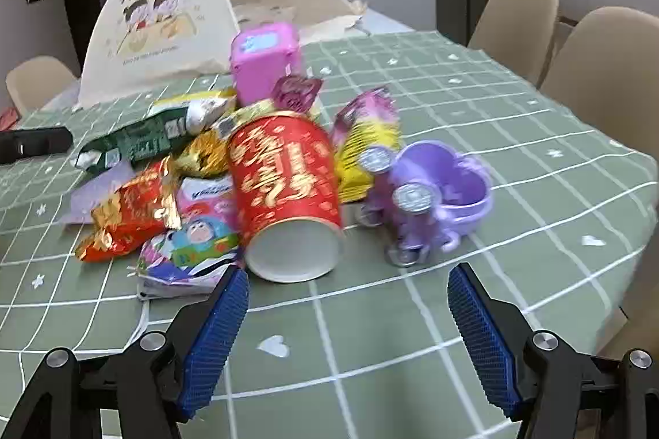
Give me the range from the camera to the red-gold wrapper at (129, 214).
I'd estimate 20.8 centimetres.
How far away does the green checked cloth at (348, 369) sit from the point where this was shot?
That's 14.4 centimetres.
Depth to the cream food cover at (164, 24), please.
I'd estimate 51.2 centimetres.
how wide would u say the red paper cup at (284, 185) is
Probably around 5.1 centimetres.
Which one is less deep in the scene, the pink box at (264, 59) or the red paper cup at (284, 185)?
The red paper cup, I think.
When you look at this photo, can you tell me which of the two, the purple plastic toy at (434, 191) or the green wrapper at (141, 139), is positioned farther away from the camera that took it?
The green wrapper.
